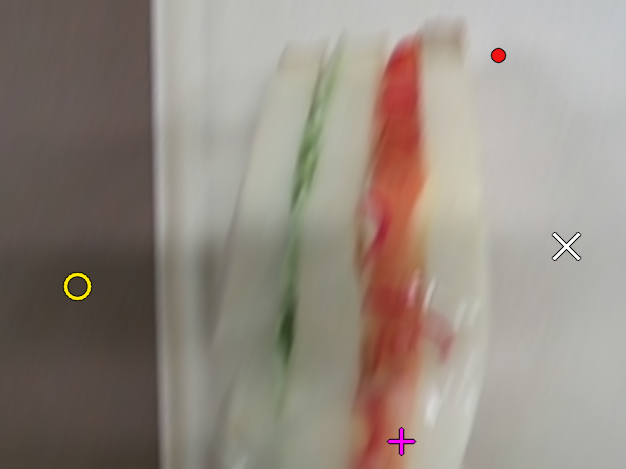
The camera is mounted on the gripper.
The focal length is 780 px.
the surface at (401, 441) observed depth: 126 mm
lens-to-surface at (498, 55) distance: 210 mm
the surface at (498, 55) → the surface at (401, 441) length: 124 mm
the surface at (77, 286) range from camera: 239 mm
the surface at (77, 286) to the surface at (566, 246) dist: 143 mm
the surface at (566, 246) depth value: 212 mm
